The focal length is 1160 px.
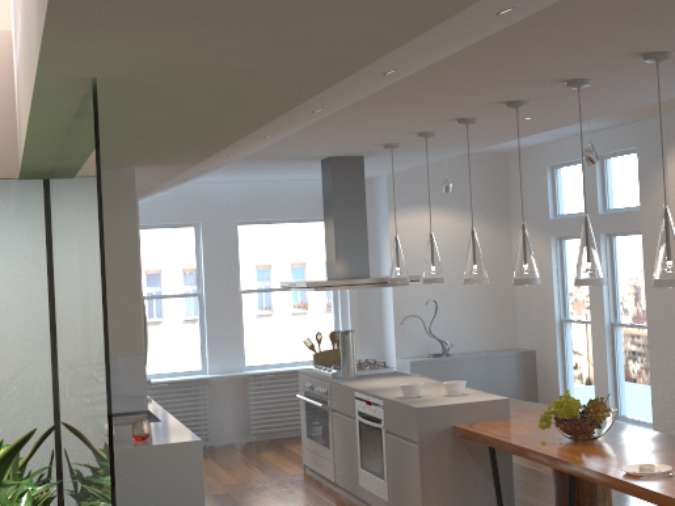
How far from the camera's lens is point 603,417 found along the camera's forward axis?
5.94m

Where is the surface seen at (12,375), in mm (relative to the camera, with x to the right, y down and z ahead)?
(-1792, 677, 6680)

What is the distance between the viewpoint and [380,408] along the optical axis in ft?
24.7

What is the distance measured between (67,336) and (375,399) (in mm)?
2858

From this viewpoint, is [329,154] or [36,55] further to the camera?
[329,154]

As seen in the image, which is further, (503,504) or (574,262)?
(574,262)

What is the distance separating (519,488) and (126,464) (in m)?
3.31

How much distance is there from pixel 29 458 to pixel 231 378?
17.3 ft

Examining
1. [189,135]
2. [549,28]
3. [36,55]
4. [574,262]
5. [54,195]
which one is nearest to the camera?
[36,55]

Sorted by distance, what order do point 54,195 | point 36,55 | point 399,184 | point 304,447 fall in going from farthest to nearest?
1. point 399,184
2. point 304,447
3. point 54,195
4. point 36,55

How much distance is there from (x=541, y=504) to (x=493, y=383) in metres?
3.41

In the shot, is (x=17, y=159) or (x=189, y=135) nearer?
(x=189, y=135)

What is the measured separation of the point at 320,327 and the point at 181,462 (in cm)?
563

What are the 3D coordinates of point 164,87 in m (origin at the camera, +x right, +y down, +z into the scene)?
(-0.51, -0.49, 3.52)

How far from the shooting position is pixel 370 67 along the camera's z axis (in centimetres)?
340

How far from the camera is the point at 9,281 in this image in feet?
21.9

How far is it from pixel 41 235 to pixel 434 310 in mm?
5466

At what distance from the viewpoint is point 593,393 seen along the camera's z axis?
34.0ft

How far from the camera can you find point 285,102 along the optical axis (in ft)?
13.0

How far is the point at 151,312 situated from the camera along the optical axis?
37.4 feet

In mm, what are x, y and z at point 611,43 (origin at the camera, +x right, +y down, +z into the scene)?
(1088, -832, 4527)

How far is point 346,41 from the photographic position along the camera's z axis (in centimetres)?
289

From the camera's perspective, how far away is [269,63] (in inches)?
125
